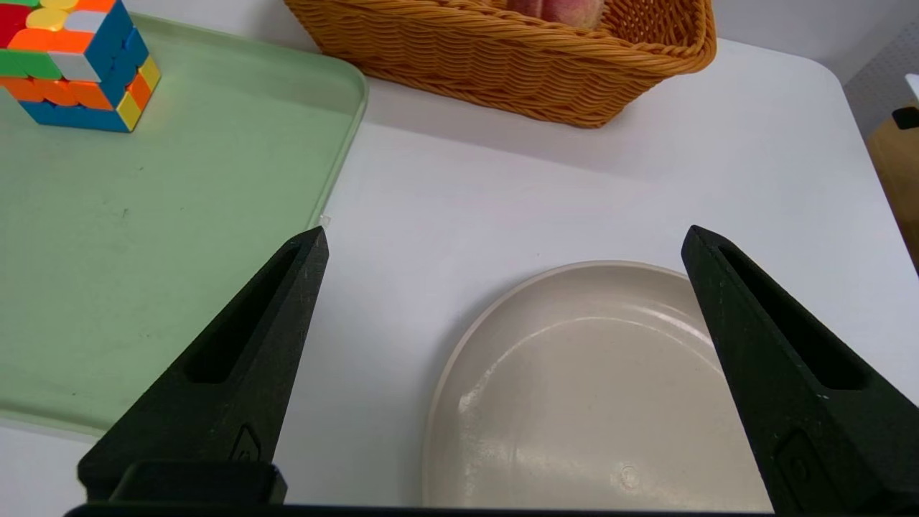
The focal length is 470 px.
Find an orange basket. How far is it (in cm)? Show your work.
Position in the image: (556, 72)
Opposite edges: (353, 63), (708, 63)
Size in the image = 708 - 353 = 355 px
Physical size ≈ 24.0 cm
Distance = focal length * physical size / size in the image = 470 * 24.0 / 355 = 31.8 cm
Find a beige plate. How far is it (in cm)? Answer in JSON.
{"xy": [582, 418], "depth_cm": 23.4}
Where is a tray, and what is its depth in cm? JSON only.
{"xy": [148, 214], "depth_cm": 26.7}
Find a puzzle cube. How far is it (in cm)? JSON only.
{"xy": [77, 67], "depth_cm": 25.5}
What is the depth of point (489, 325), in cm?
23.3
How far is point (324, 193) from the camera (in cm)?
28.8
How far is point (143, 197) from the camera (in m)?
0.273
